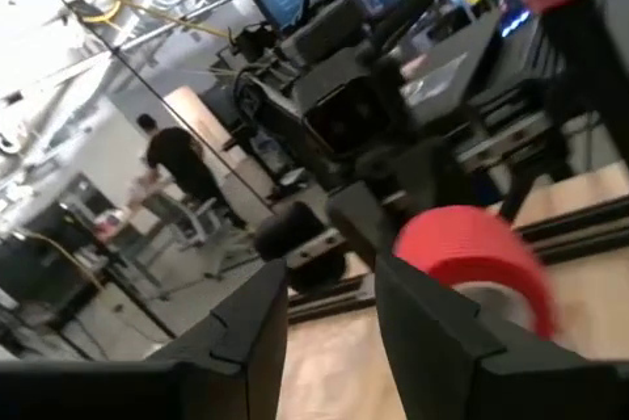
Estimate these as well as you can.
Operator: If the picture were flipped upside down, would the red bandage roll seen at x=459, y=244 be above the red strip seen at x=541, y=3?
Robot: yes
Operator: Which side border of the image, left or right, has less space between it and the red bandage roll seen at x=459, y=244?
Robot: right
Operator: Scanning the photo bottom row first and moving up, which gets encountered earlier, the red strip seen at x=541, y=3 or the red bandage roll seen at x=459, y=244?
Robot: the red bandage roll
